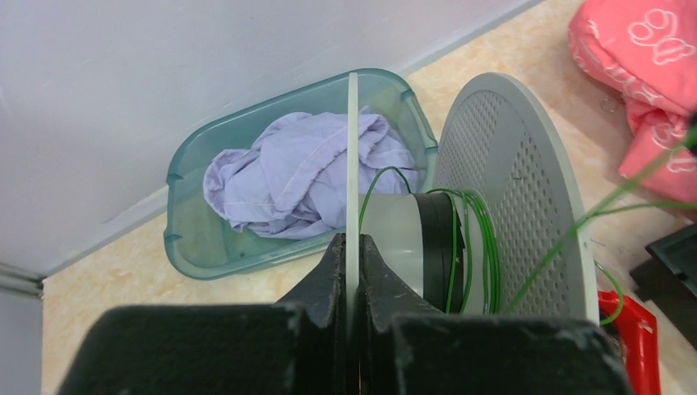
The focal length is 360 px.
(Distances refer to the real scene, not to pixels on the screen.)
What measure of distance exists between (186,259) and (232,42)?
0.954 feet

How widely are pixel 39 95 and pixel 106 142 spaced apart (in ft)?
0.32

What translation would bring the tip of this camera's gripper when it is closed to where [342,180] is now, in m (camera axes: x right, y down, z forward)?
(-0.015, -0.041, 0.304)

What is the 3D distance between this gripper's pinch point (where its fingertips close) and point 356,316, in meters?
0.06

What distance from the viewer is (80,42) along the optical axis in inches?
15.57

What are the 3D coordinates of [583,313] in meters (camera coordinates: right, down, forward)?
(0.060, 0.030, 0.091)

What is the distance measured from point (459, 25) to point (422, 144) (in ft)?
1.03

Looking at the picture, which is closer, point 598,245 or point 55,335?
point 598,245

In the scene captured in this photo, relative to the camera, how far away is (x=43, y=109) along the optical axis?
16.85 inches

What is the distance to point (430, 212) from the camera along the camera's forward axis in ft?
0.53

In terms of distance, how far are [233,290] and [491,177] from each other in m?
0.43

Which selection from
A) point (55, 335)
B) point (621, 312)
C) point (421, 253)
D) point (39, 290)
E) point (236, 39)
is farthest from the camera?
point (39, 290)

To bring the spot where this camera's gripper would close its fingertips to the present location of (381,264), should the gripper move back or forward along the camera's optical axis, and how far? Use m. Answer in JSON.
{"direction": "back", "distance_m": 0.041}

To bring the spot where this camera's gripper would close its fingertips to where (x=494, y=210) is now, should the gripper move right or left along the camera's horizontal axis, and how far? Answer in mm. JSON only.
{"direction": "right", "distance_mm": 59}

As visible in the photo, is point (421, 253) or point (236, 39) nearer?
point (421, 253)

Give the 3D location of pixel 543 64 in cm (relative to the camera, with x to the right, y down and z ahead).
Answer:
(29.4, -20.6, 54.7)

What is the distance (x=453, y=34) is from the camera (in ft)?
2.05

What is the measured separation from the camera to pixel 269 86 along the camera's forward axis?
0.55m

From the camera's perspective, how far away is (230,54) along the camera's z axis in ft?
1.60

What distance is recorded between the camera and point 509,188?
0.447 feet

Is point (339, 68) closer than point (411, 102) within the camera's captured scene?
No

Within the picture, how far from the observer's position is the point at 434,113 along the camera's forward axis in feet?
1.82

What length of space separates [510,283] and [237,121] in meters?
0.49

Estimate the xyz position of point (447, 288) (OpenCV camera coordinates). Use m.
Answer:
(0.038, 0.037, 0.146)

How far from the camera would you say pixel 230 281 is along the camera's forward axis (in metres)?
0.50

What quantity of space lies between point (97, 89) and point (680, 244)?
656 millimetres

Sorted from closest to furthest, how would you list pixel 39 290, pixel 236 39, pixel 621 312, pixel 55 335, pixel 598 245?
pixel 621 312, pixel 598 245, pixel 236 39, pixel 55 335, pixel 39 290
